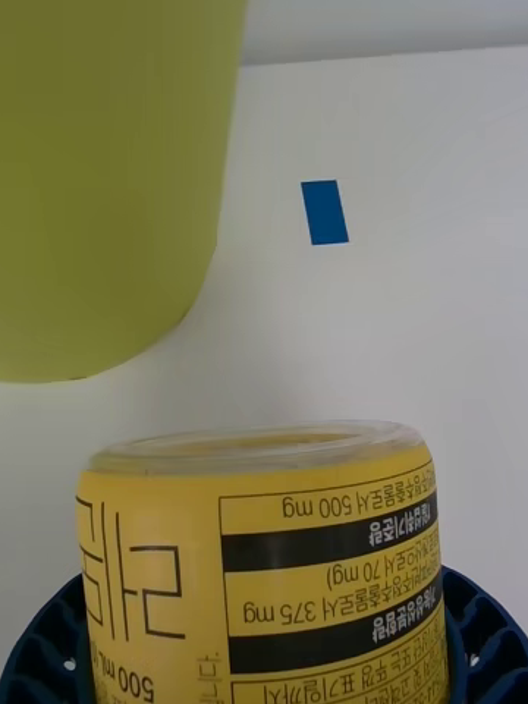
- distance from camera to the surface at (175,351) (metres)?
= 0.263
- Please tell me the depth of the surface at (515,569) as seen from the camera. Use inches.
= 9.3
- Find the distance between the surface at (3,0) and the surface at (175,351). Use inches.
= 7.0
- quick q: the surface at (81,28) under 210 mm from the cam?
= yes
